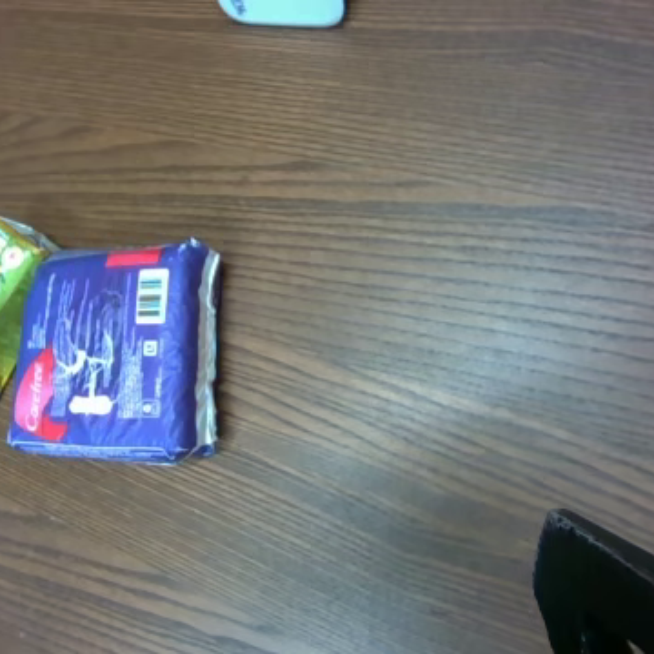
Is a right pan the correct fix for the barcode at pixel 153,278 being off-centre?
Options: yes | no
no
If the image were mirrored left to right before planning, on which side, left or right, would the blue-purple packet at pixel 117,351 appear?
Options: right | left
right
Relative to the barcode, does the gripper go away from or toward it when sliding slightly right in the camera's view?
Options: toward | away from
away from
